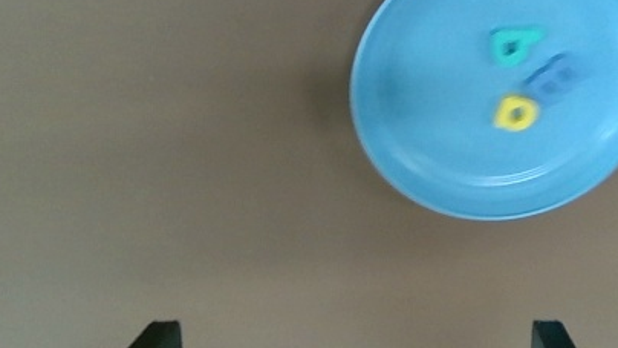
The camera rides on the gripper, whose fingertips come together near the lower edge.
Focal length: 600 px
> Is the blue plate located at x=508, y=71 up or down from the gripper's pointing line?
Up.
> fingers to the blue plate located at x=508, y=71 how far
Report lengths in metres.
0.258 metres.
